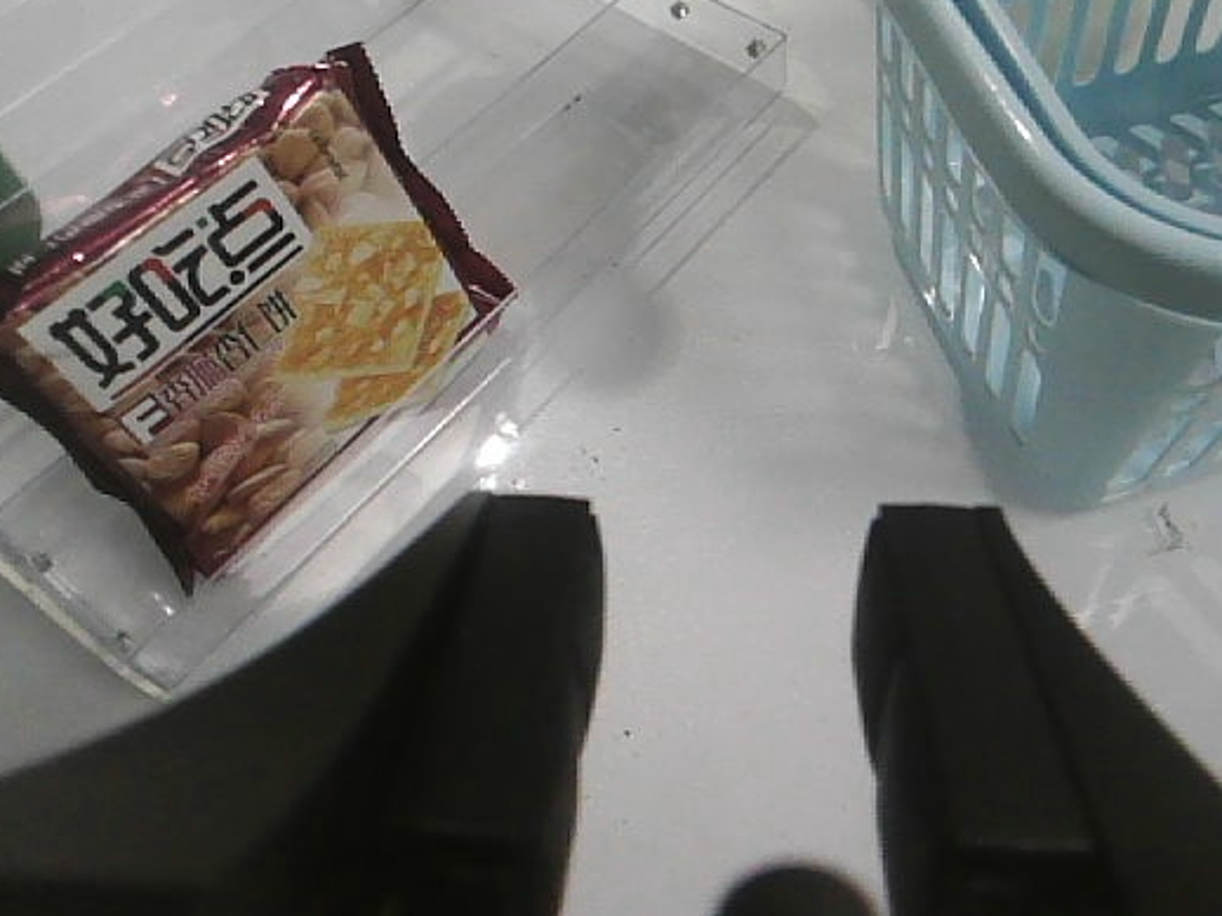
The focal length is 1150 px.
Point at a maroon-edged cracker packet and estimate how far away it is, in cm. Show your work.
Location: (279, 283)
Edges: (69, 450), (426, 181)
Size in the image = √((426 - 69)² + (450 - 181)²) = 447 px
True size ≈ 13.6 cm
Depth = focal length · true size / size in the image = 1150 · 13.6 / 447 = 35.0 cm
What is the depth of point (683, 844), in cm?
34.9
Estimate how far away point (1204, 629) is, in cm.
38.4
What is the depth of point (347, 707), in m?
0.077
